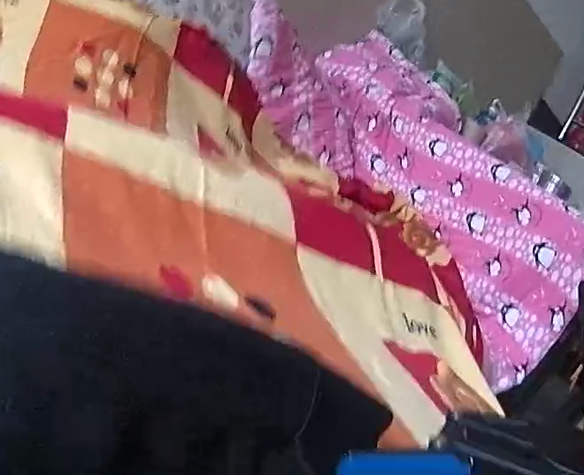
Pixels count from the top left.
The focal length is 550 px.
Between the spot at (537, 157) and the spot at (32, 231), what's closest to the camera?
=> The spot at (32, 231)
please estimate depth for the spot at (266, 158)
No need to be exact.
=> 48 inches
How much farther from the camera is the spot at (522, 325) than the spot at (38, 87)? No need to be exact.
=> 14 inches
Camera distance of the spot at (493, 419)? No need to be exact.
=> 10 inches
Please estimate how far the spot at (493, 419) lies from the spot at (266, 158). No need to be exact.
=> 40 inches
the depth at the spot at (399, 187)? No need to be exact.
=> 55 inches
